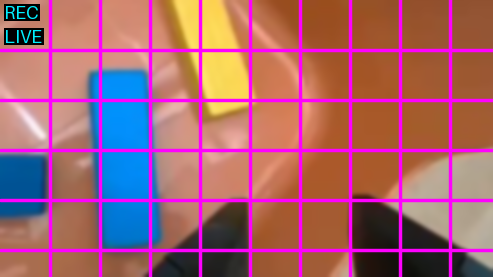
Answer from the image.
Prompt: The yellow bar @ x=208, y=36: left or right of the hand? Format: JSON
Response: {"result": "left"}

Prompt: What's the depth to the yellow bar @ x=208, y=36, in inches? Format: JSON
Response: {"result_in": 8.6}

